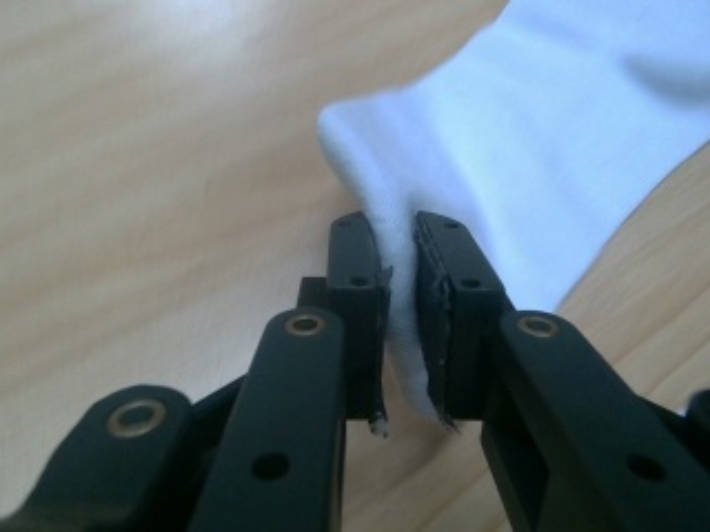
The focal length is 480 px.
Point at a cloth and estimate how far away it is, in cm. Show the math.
Location: (529, 140)
Edges: (449, 59), (606, 240)
Apparent size = √((606 − 449)² + (240 − 59)²) = 240 px
Real size ≈ 8.3 cm
Distance from the camera = focal length × real size ÷ apparent size = 480 × 8.3 ÷ 240 = 16.6 cm
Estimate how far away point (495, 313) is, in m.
0.083
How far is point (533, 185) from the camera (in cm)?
14.9
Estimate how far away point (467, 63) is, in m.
0.171
